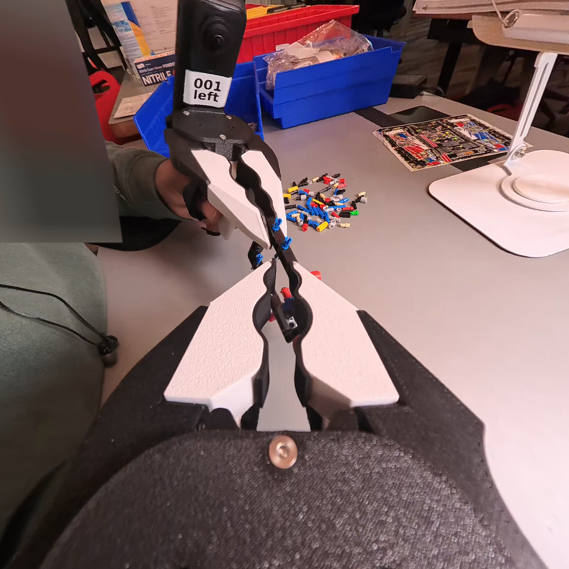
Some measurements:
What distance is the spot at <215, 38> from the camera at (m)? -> I'd estimate 0.176 metres.
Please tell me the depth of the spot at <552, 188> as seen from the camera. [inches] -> 11.9 inches.
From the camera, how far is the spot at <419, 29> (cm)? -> Approximately 376.8 centimetres.
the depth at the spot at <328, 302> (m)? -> Its depth is about 0.099 metres.
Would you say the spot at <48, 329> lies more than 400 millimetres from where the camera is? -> No.
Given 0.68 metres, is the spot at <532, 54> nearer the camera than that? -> No.
